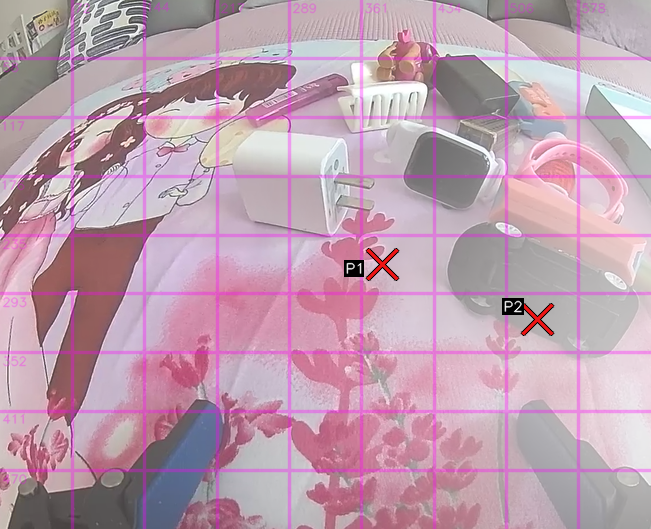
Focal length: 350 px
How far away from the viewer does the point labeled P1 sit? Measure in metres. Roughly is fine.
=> 0.14
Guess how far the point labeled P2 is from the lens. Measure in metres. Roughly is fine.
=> 0.11
